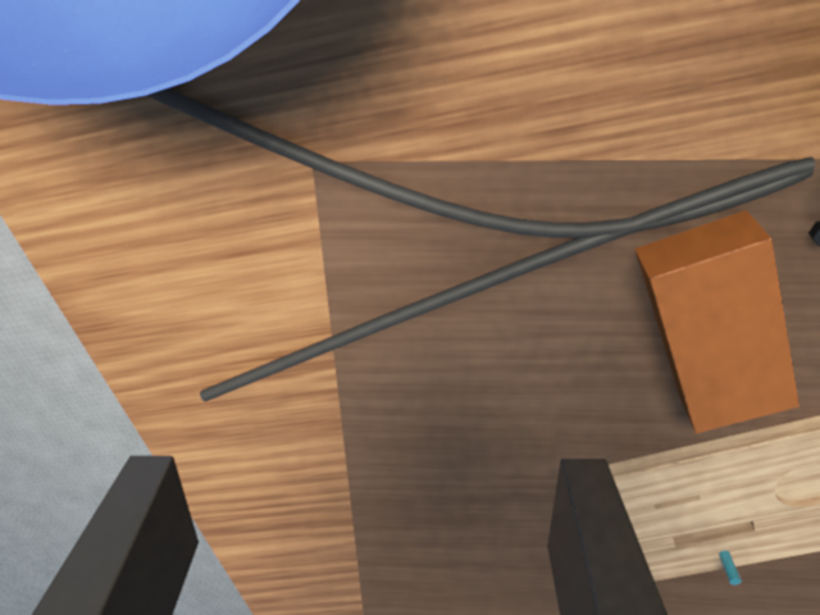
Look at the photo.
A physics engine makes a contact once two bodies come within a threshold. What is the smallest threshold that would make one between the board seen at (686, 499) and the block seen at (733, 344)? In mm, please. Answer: Approximately 36 mm.
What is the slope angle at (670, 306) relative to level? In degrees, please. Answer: Approximately 0°.
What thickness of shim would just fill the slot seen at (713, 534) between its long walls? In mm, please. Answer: Approximately 10 mm.
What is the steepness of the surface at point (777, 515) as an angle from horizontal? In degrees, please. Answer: Approximately 0°.
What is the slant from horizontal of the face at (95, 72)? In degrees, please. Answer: Approximately 80°.
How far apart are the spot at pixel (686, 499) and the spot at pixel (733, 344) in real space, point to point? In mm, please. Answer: Approximately 123 mm.
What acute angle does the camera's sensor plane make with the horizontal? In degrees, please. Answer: Approximately 35°.
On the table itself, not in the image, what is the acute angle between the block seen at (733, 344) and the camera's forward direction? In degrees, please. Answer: Approximately 28°.
